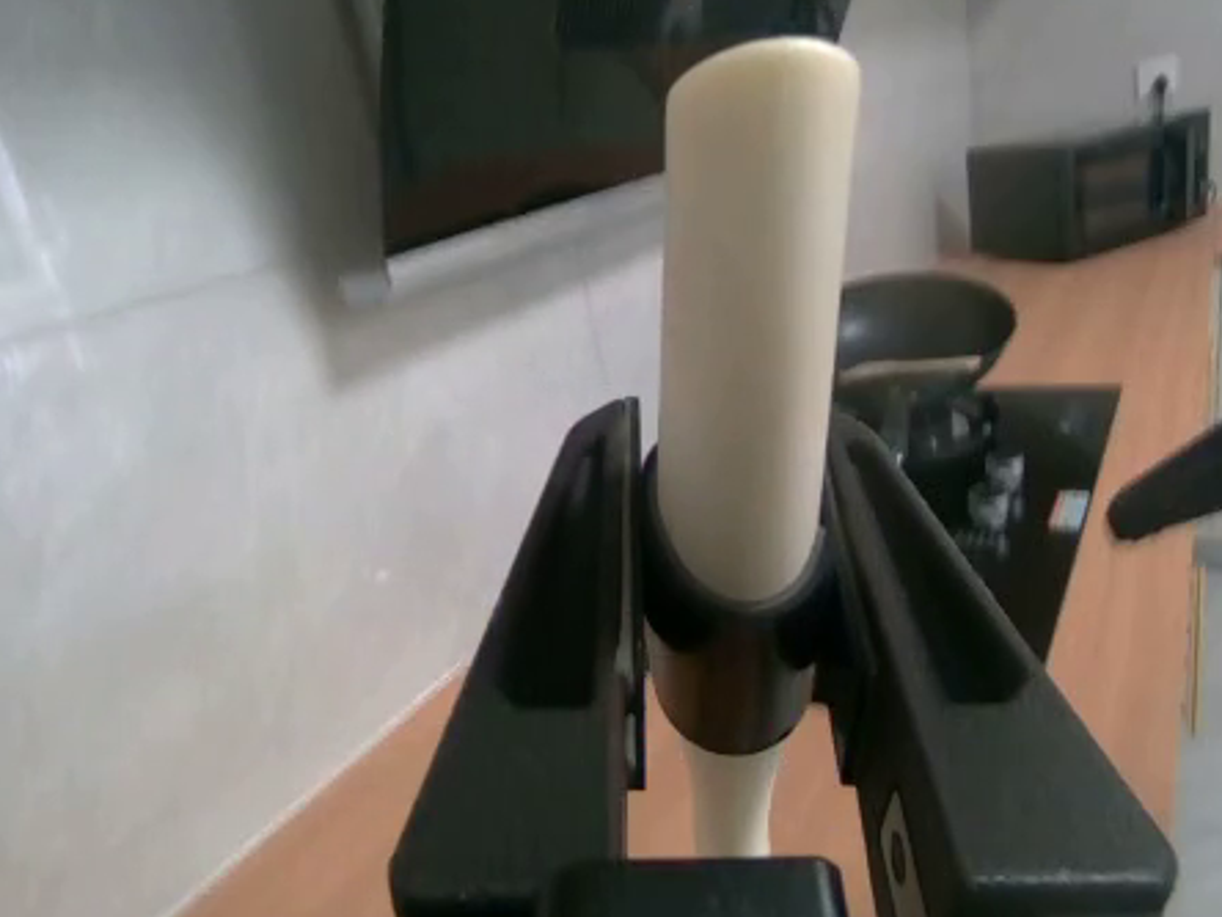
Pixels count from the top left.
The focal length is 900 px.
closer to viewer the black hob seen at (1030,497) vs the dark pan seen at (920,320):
The black hob
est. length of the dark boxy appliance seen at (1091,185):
41 centimeters
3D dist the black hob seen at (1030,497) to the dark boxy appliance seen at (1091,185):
86 centimeters
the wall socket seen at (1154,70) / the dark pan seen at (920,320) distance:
94 centimeters
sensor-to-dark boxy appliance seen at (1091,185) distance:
150 centimeters
